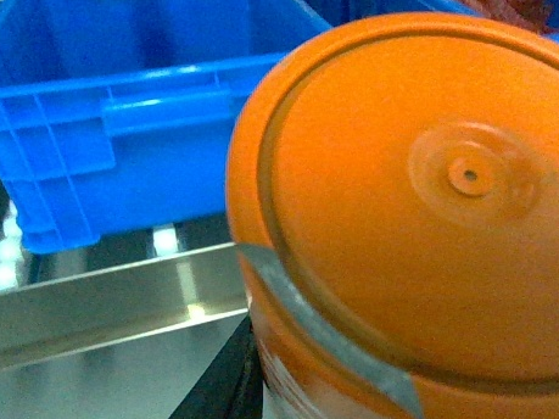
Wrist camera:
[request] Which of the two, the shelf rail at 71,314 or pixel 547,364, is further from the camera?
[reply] I think the shelf rail at 71,314.
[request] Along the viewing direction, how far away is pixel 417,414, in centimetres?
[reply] That's 6.1 centimetres.
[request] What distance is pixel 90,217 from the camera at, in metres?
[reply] I'd say 0.455 metres.
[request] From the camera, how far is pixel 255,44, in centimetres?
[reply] 77.8 centimetres, roughly.
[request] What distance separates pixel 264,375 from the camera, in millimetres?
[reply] Roughly 83 millimetres from the viewpoint.
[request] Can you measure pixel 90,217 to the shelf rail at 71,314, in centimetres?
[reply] Somewhere around 8.8 centimetres.
